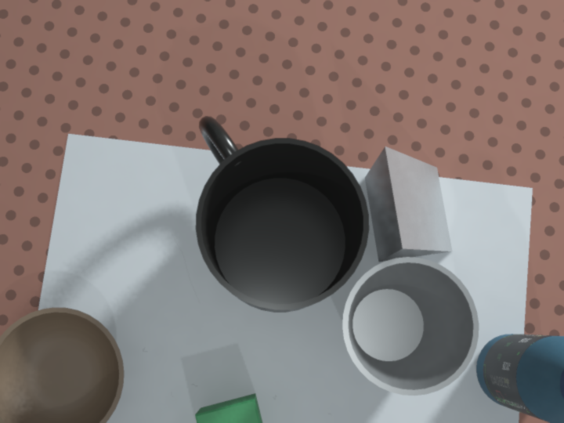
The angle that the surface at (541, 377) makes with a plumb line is 23°.
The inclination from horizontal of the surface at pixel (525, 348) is 90°.
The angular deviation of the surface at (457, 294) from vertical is 9°.
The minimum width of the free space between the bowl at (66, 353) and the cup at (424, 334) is 13.6 cm.
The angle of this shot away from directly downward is 9°.
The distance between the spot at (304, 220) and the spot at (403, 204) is 8.6 cm.
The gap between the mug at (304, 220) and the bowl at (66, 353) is 7.3 cm.
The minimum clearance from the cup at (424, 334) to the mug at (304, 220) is 0.5 cm.
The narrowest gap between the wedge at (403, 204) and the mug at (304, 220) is 1.7 cm.
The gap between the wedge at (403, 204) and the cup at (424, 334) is 0.4 cm.
